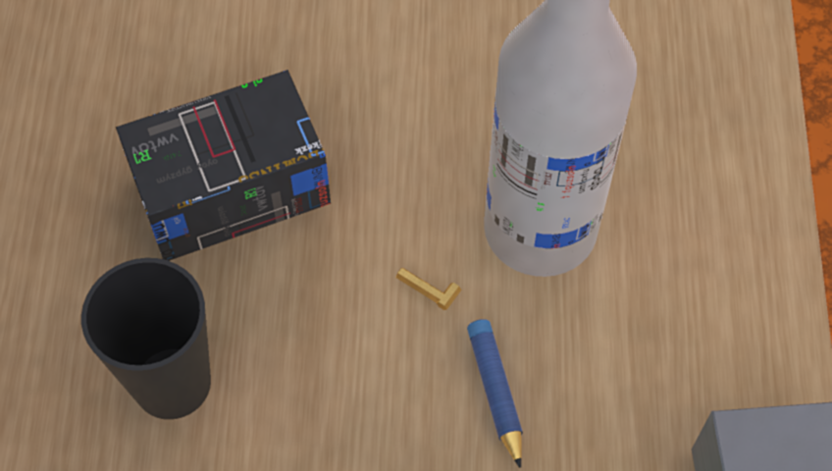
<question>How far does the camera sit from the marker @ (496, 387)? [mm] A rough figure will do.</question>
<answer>863</answer>
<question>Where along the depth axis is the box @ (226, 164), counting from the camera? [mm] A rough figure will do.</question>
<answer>878</answer>
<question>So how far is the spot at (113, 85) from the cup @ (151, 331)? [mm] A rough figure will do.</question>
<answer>210</answer>
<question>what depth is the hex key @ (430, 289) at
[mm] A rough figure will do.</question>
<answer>902</answer>
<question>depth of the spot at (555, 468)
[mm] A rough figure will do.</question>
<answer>854</answer>
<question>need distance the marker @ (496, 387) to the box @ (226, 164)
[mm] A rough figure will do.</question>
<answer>219</answer>
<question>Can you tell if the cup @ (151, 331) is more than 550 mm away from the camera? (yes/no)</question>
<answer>Yes</answer>
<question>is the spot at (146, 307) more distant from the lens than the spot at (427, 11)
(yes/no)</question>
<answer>No</answer>
